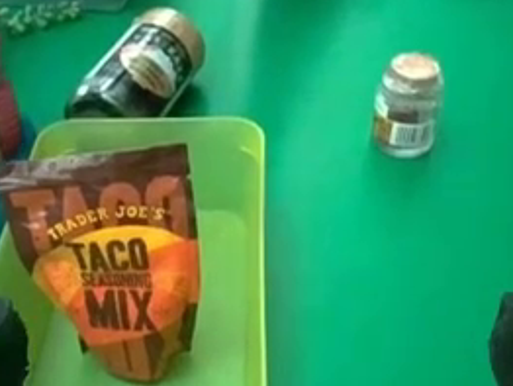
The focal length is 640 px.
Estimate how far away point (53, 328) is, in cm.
34.3
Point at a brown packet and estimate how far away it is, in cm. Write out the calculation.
Location: (100, 204)
Edge pixels: (33, 277), (199, 258)
Apparent span = sqrt((199 - 33)^2 + (277 - 258)^2) = 167 px
Real span ≈ 7.4 cm
Distance = focal length * real span / apparent span = 640 * 7.4 / 167 = 28.4 cm
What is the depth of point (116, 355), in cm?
30.3
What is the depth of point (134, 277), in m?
0.28
